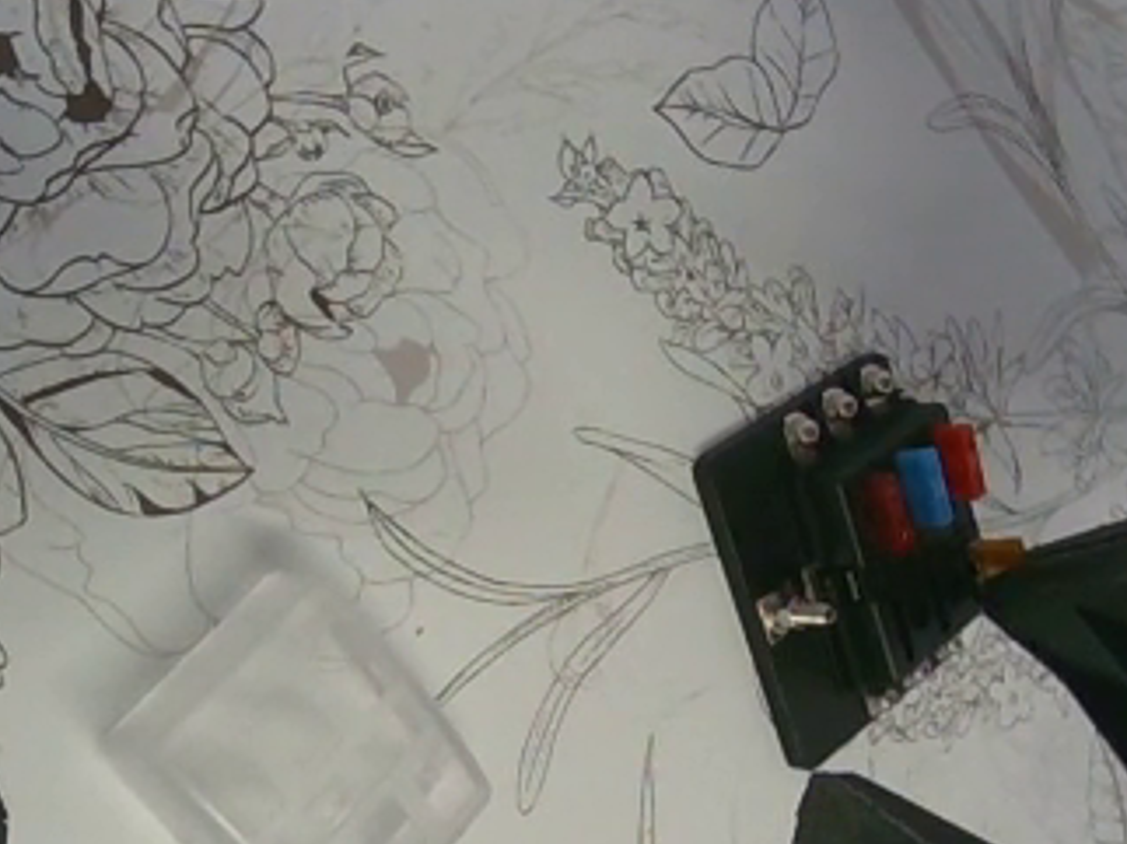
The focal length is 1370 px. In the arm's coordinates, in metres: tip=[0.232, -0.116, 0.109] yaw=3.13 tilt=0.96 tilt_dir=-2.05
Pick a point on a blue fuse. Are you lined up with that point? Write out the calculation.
Blue fuse: pixel (918, 467)
Spot straight below the gripper: (42, 708)
Gap right in the image ≈ 0.202 m
Gap up in the image ≈ 0.047 m
Image right, in the arm's axes = (cos(yaw), sin(yaw)) = (cos(3.13), sin(3.13)) = (-1.000, 0.012)
Image up, in the arm's axes = (-sin(yaw), cos(yaw)) = (-0.012, -1.000)
Move = gap right × image right + gap up × image up = 0.202 × (-1.000, 0.012) + 0.047 × (-0.012, -1.000) = (-0.203, -0.045) m
Target = tip + move = (0.232, -0.116) + (-0.203, -0.045) = (0.029, -0.161) m
Distance to move = √((-0.203)² + (-0.045)²) = 0.208 m
Lined up (within 0.02 m)? 0.208 ≥ 0.02, so no
